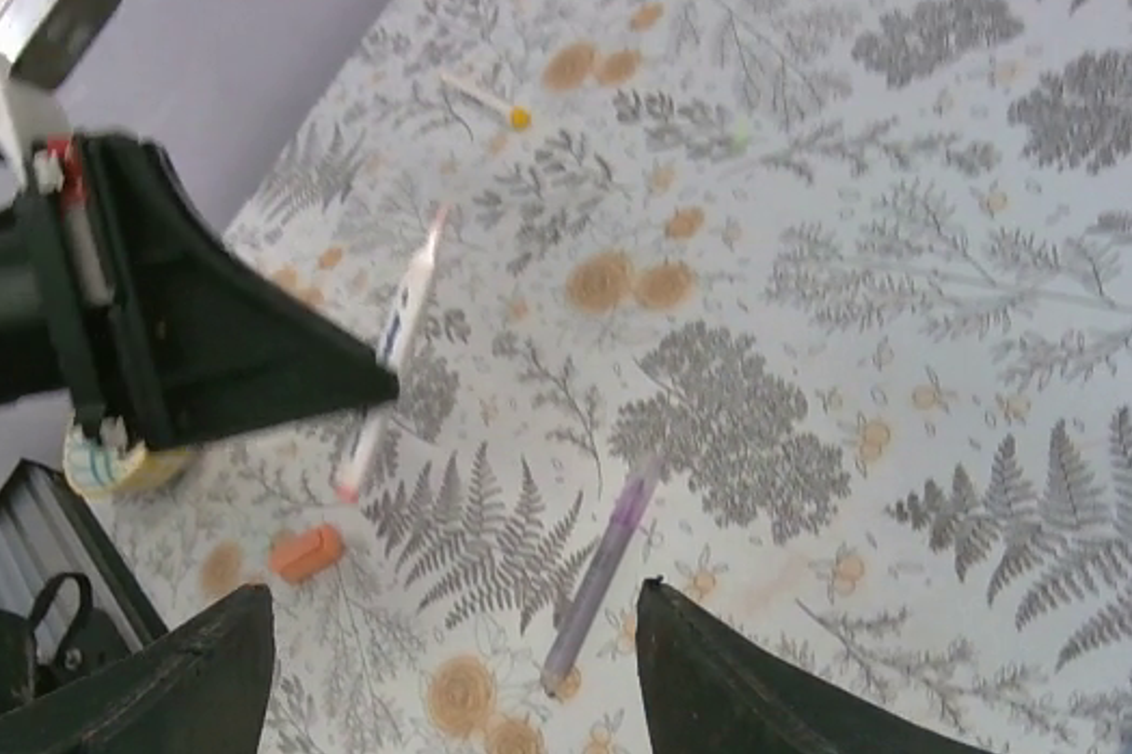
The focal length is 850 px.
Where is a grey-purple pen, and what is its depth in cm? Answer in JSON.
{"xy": [642, 485], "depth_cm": 41.2}
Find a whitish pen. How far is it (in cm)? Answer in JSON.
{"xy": [411, 297], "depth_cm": 31.7}
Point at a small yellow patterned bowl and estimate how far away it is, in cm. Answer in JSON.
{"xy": [100, 474], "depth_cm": 62.3}
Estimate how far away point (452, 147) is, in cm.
59.2
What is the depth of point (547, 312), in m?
0.488
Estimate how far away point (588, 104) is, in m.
0.532
